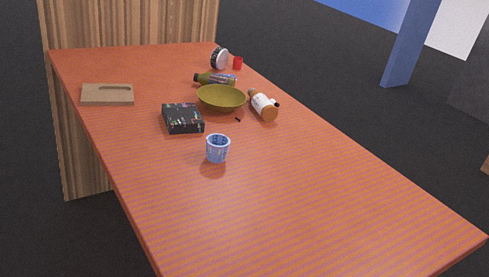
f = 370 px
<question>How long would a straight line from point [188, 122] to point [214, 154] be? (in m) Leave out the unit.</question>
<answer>0.15</answer>
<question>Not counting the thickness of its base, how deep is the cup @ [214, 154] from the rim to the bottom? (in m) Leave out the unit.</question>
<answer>0.05</answer>
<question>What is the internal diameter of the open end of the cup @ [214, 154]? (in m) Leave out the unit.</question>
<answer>0.05</answer>
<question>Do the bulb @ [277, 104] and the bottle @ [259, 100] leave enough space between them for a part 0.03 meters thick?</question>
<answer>no</answer>
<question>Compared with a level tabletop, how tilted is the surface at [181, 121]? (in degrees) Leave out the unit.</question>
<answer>2</answer>
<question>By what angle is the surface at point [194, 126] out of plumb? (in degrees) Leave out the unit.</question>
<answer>1</answer>
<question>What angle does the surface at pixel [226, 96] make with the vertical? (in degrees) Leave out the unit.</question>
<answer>51</answer>
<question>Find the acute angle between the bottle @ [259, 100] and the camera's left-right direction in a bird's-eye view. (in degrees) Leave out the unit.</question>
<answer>69</answer>
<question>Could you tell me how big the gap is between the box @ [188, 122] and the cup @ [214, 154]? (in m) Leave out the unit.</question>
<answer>0.09</answer>
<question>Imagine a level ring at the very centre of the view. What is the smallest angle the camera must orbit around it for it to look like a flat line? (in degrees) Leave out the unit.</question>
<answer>32</answer>
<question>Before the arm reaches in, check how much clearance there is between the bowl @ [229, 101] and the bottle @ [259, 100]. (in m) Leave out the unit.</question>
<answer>0.02</answer>
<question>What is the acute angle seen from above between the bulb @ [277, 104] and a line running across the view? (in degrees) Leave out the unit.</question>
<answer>43</answer>
